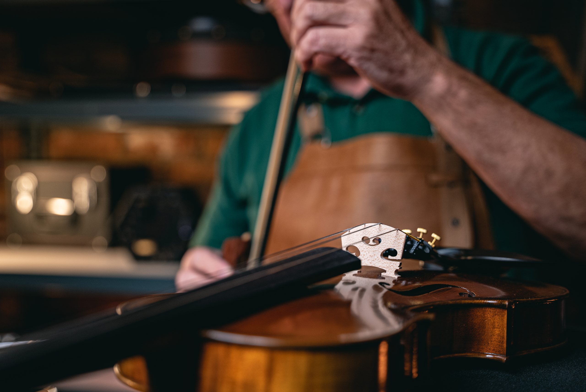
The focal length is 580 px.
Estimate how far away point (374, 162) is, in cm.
57.5
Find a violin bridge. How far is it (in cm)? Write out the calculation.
Pixel: (376, 246)
Edges: (344, 233), (402, 256)
Size in pixels = sqrt((402 - 344)^2 + (256 - 233)^2) = 62 px
True size ≈ 4.0 cm
Depth = focal length * true size / size in pixels = 580 * 4.0 / 62 = 37.4 cm
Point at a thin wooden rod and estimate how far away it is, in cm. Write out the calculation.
Pixel: (276, 161)
Edges: (253, 266), (292, 53)
Size in pixels = sqrt((292 - 253)^2 + (266 - 53)^2) = 217 px
True size ≈ 21.5 cm
Depth = focal length * true size / size in pixels = 580 * 21.5 / 217 = 57.5 cm
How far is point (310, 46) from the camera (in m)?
0.496
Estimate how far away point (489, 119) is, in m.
0.497
